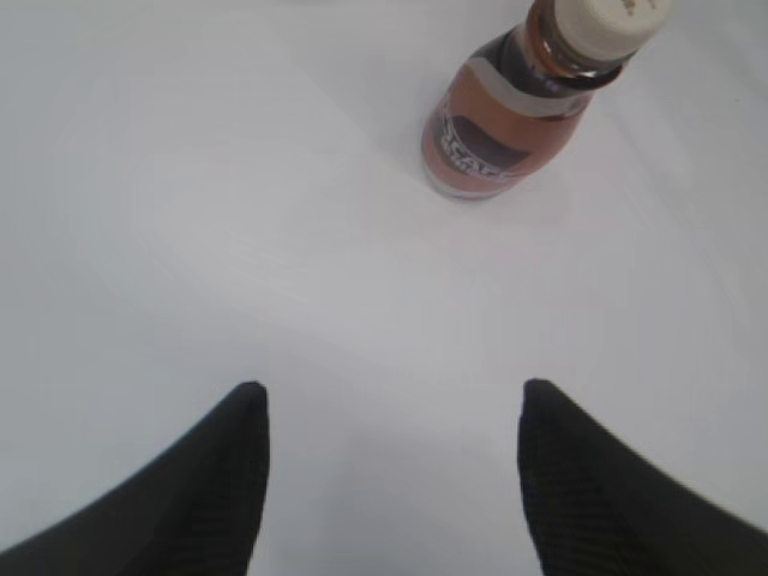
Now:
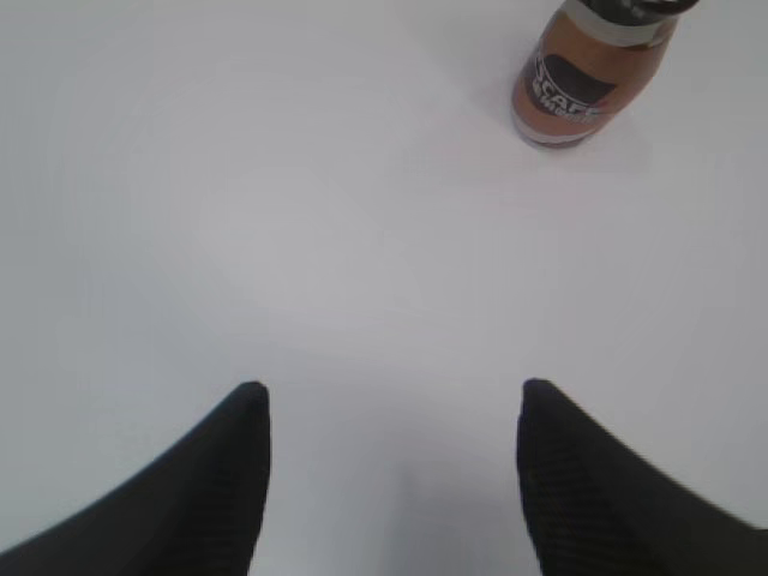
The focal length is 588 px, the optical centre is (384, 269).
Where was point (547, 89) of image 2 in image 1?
[457, 149]
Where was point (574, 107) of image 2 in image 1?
[486, 169]
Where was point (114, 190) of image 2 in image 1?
out of view
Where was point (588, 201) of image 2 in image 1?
[505, 255]
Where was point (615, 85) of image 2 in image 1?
[527, 153]
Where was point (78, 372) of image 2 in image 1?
out of view
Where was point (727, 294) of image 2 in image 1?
[647, 349]
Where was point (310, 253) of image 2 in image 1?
[199, 327]
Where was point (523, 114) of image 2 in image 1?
[434, 168]
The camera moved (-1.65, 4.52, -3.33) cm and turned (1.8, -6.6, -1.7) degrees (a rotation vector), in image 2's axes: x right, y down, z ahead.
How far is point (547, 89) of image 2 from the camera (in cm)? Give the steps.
Same point in image 1: (457, 149)
Lens distortion: small
Without the rotation = (457, 149) rotated by (-1.8, 6.6, 1.7) degrees = (530, 169)
Parallax in y = 169 - 89 = 80 px
Pixels from centre = 169 - 269 = -100 px
Depth = (focal length * move down - pixels from centre * move ahead) / parallax = (588 * 4.52 - (-100) * (-3.33)) / 80 = (2657.76 - 333) / 80 = 2324.76 / 80 = 29.1 cm
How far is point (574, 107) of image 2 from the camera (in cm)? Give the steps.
Same point in image 1: (486, 169)
Lens distortion: small
Without the rotation = (486, 169) rotated by (-1.8, 6.6, 1.7) degrees = (560, 190)
Parallax in y = 190 - 107 = 83 px
Pixels from centre = 190 - 269 = -79 px
Depth = (focal length * move down - pixels from centre * move ahead) / parallax = (588 * 4.52 - (-79) * (-3.33)) / 83 = (2657.76 - 263.07) / 83 = 2394.69 / 83 = 28.9 cm
